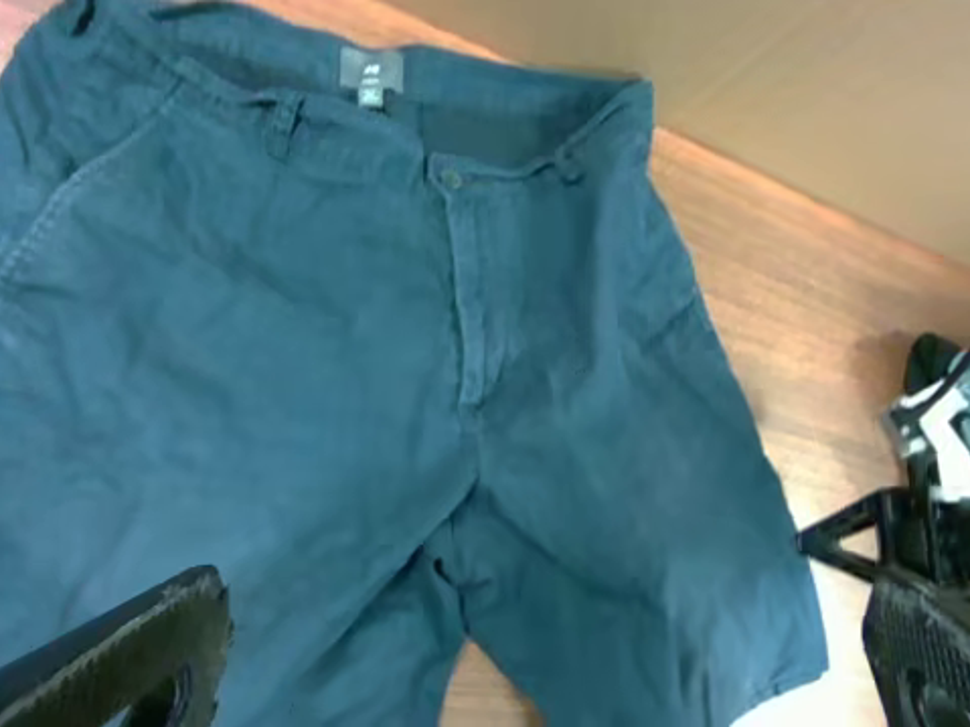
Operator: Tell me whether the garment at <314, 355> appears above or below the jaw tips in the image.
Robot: The garment at <314, 355> appears above the jaw tips in the image.
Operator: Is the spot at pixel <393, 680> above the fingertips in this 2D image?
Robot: Nope.
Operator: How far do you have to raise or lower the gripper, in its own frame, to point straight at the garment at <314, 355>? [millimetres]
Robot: You'd move 92 millimetres down.
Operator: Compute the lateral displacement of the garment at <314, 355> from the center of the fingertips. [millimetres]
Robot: That's 140 millimetres to the left.
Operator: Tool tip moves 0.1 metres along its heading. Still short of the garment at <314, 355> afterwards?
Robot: yep
